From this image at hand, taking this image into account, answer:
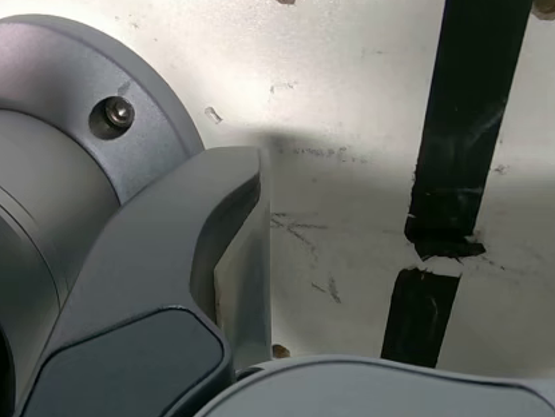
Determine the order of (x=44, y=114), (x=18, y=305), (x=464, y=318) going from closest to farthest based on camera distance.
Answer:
(x=18, y=305) → (x=44, y=114) → (x=464, y=318)

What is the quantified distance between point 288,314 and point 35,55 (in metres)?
0.116

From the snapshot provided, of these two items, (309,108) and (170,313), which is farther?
(309,108)

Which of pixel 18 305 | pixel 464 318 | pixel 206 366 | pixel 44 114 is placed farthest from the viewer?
pixel 464 318

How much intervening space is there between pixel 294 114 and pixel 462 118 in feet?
0.144

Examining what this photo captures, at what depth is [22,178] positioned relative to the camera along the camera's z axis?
0.123 meters

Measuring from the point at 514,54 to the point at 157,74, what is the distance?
3.66 inches

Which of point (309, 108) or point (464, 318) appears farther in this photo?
point (464, 318)

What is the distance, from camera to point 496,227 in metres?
0.152

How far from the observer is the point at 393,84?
137 mm

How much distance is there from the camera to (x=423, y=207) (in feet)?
0.502

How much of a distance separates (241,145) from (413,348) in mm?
92

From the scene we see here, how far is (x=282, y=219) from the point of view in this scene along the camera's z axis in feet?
0.545

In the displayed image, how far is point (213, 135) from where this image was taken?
155mm

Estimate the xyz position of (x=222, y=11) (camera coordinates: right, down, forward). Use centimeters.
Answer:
(-1.4, -5.1, 13.6)

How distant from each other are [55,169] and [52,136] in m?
0.012

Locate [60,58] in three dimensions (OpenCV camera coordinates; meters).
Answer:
(-0.059, -0.041, 0.140)

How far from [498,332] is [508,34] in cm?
9.4

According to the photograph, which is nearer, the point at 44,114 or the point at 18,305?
the point at 18,305

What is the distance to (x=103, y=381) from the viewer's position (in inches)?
2.55

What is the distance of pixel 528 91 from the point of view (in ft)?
0.429

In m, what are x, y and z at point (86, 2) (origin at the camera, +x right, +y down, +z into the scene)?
(-0.053, -0.057, 0.142)

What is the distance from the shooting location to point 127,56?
5.69 inches
